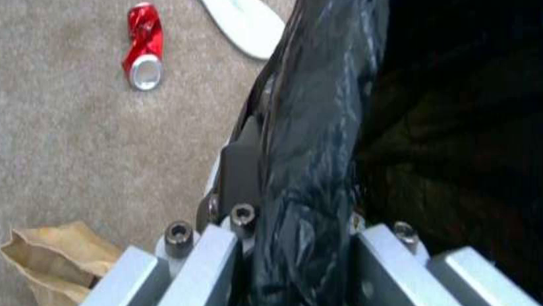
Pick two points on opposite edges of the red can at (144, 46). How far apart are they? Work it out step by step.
Actual span ≈ 5.5 cm
Edges: (130, 46), (163, 47)
Span in pixels = √((163 − 130)² + (47 − 46)²) = 33 px
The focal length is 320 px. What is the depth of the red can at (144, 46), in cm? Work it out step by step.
Distance = focal length × actual span ÷ span in pixels = 320 × 5.5 ÷ 33 = 53.3 cm
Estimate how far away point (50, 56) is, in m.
0.532
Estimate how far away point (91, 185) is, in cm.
46.6
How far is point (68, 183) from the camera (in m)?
0.461
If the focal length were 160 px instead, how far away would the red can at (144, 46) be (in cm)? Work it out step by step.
Distance = focal length × actual span ÷ span in pixels = 160 × 5.5 ÷ 33 = 26.7 cm
